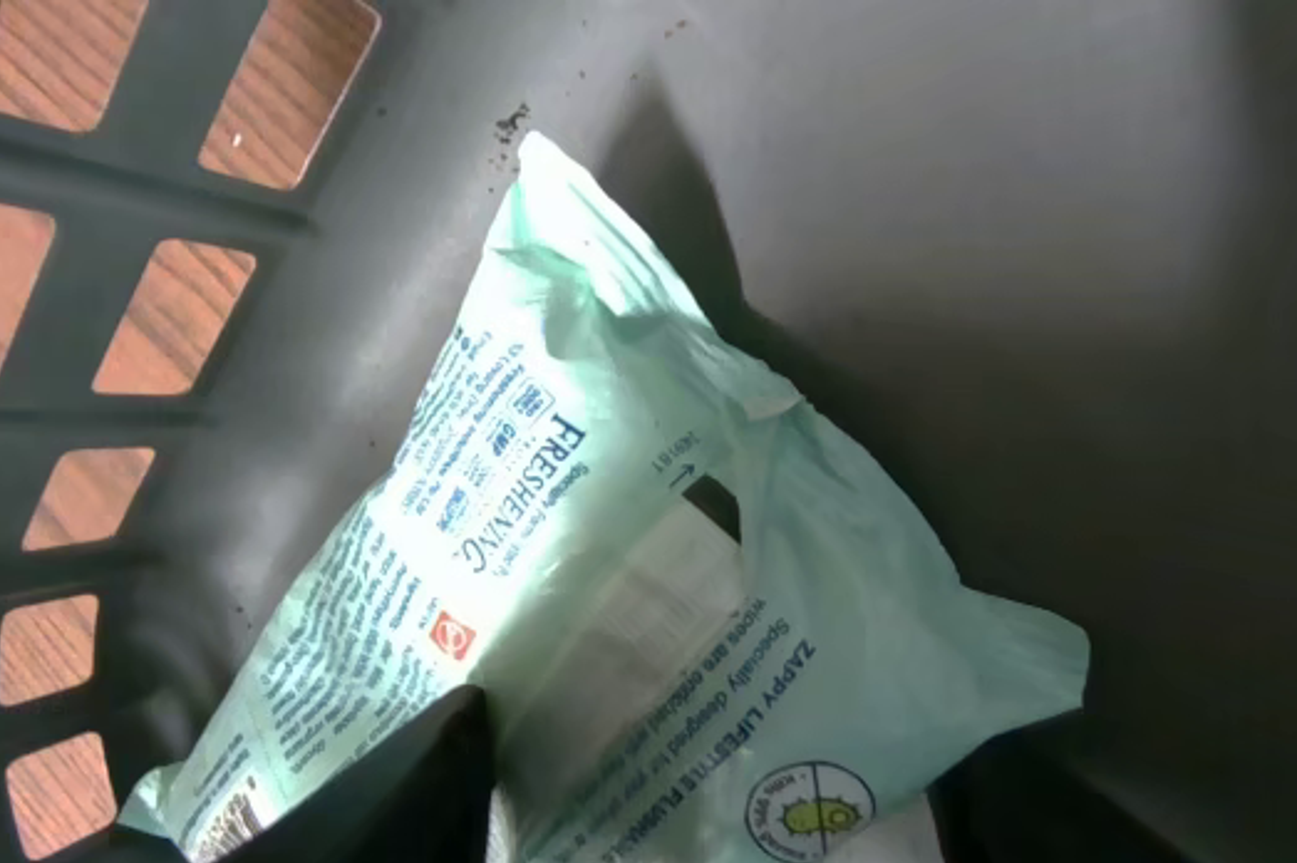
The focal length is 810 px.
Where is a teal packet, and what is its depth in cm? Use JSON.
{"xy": [631, 549], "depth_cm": 8.2}
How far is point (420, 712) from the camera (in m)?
0.09
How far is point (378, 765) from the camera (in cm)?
7.3
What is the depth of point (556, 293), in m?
0.09
